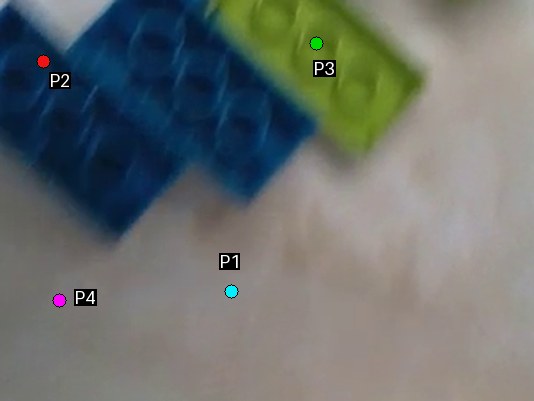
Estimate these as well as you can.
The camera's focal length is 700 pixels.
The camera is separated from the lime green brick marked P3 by 7.9 inches.
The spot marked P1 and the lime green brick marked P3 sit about 3.1 inches from each other.
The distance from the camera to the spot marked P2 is 7.1 inches.
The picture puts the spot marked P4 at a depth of 8.1 inches.
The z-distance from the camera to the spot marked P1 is 8.5 inches.
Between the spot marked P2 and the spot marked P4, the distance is 2.8 inches.
